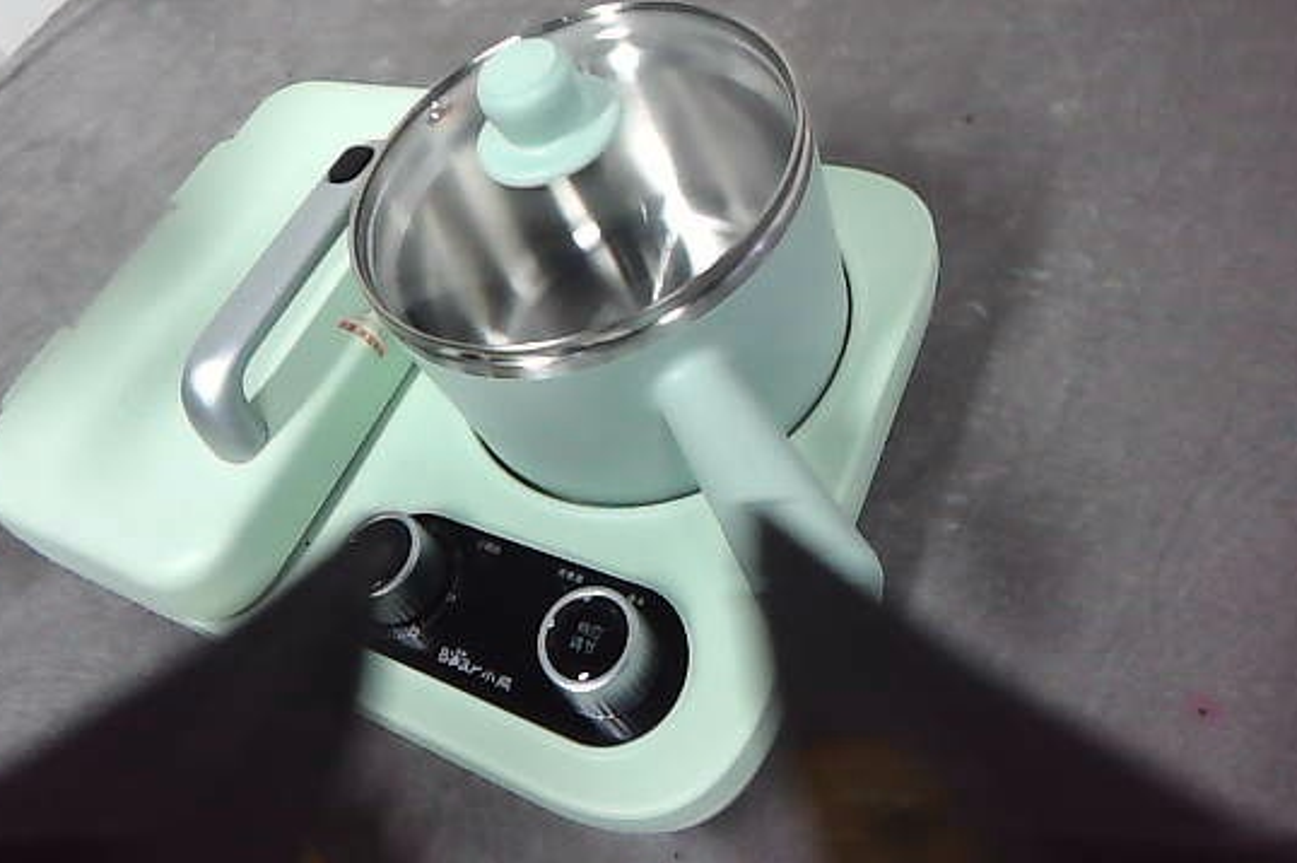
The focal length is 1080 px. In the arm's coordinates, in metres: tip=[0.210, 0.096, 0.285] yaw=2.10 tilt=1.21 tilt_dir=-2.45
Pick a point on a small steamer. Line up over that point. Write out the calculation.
Small steamer: pixel (603, 324)
Where the gripper would land: below the image
Gap right in the image: about -0.034 m
Gap up in the image: about 0.147 m
Image right, in the arm's axes = (cos(yaw), sin(yaw)) = (cos(2.10), sin(2.10)) = (-0.505, 0.863)
Image up, in the arm's axes = (-sin(yaw), cos(yaw)) = (-0.863, -0.505)
Move = gap right * image right + gap up * image up = -0.034 * (-0.505, 0.863) + 0.147 * (-0.863, -0.505) = (-0.110, -0.104) m
Target = tip + move = (0.210, 0.096) + (-0.110, -0.104) = (0.100, -0.008) m
Length of the move = sqrt((-0.110)^2 + (-0.104)^2) = 0.151 m
Lined up before the move (within 0.02 m)? 0.151 >= 0.02, so no
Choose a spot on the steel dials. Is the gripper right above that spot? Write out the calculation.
Steel dials: pixel (594, 640)
Where the gripper would land: below the image
Gap right in the image: about -0.065 m
Gap up in the image: about 0.093 m
Image right, in the arm's axes = (cos(yaw), sin(yaw)) = (cos(2.10), sin(2.10)) = (-0.505, 0.863)
Image up, in the arm's axes = (-sin(yaw), cos(yaw)) = (-0.863, -0.505)
Move = gap right * image right + gap up * image up = -0.065 * (-0.505, 0.863) + 0.093 * (-0.863, -0.505) = (-0.047, -0.103) m
Target = tip + move = (0.210, 0.096) + (-0.047, -0.103) = (0.163, -0.007) m
Length of the move = sqrt((-0.047)^2 + (-0.103)^2) = 0.113 m
Lined up (within 0.02 m)? 0.113 >= 0.02, so no
